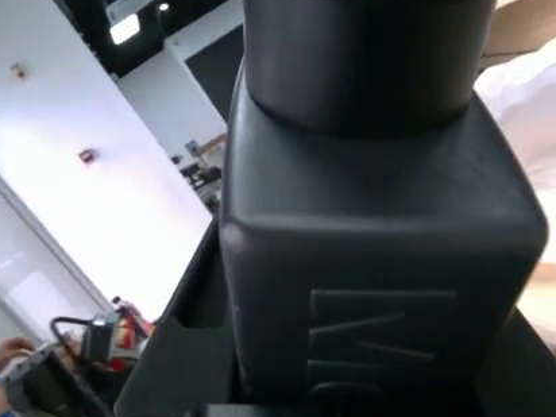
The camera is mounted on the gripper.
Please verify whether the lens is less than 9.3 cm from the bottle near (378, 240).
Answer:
Yes.
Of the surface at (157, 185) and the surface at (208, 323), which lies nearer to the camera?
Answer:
The surface at (208, 323).
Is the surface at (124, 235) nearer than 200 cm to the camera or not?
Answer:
No.
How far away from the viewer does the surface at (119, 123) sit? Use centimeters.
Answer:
401 cm.
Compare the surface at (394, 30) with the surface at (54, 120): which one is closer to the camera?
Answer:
The surface at (394, 30).
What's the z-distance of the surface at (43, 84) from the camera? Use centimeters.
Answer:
384 cm.
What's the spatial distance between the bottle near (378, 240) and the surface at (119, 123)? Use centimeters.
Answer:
429 cm.
